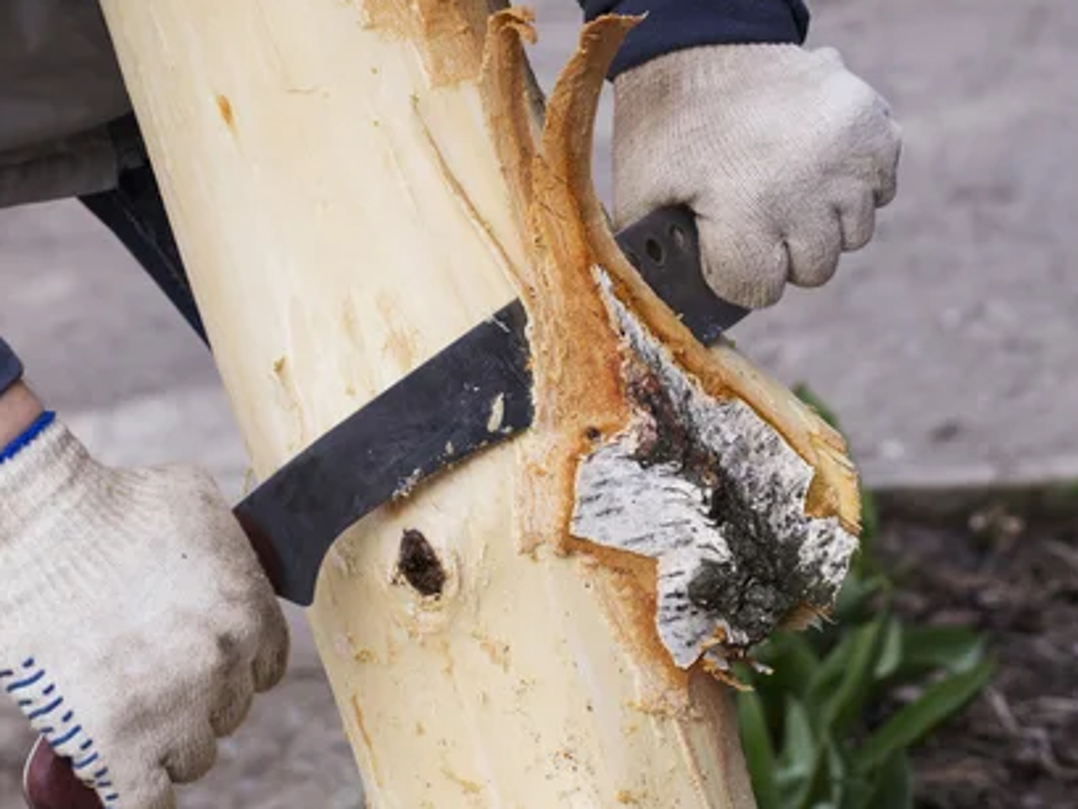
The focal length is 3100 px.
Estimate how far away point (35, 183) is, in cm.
153.4
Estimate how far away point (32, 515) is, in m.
1.23
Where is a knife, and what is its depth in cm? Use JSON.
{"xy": [399, 444], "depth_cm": 120.2}
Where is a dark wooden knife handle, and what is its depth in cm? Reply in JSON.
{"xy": [59, 770], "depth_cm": 124.2}
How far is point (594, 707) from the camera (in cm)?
119.7
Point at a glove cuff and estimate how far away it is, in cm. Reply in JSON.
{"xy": [1, 496], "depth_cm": 122.4}
